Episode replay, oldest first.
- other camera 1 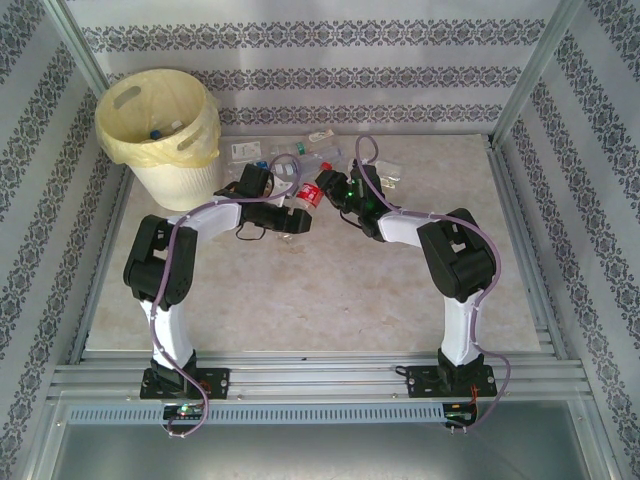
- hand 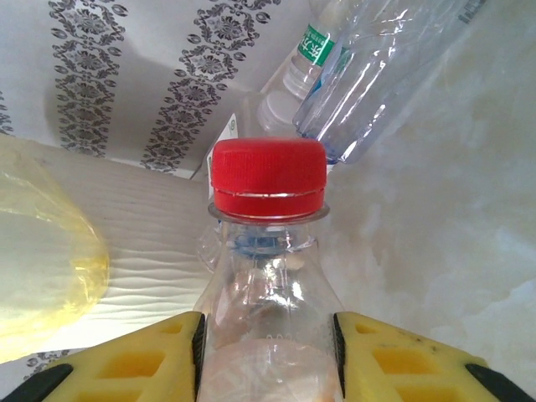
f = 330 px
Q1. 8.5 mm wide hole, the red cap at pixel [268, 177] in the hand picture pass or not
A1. no

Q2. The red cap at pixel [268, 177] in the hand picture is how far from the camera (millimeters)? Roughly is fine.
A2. approx. 71 mm

